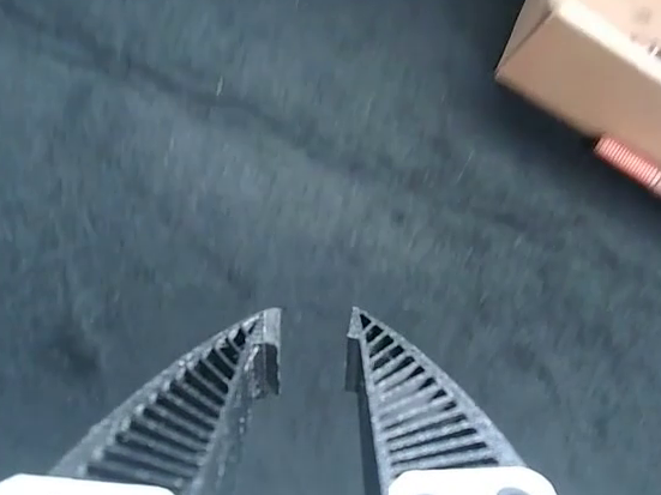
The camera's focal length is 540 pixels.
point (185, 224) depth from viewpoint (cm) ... 16
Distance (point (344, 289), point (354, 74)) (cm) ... 8
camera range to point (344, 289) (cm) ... 17
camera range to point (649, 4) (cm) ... 25
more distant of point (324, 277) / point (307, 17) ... point (307, 17)
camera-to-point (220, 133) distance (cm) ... 17
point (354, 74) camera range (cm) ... 19
